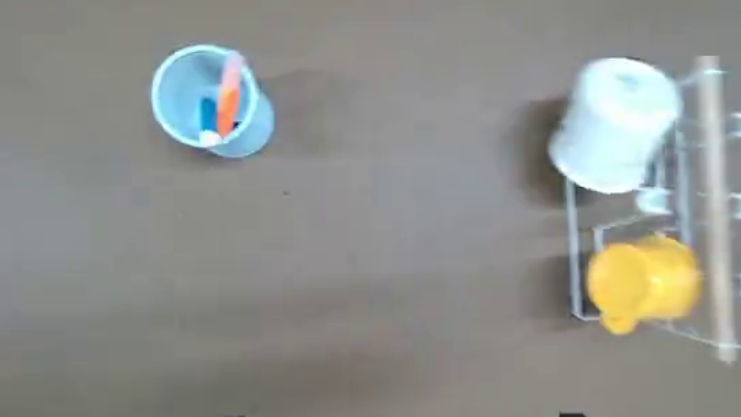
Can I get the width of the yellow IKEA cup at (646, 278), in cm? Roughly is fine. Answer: 7cm, roughly.
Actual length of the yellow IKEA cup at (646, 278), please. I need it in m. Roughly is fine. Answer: I'd guess 0.10m.
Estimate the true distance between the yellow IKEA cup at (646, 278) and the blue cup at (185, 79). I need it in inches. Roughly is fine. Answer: About 17in apart.
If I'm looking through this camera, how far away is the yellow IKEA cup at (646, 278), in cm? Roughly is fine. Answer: About 43cm from the camera.
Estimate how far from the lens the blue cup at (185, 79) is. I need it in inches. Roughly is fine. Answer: It's 19in away.
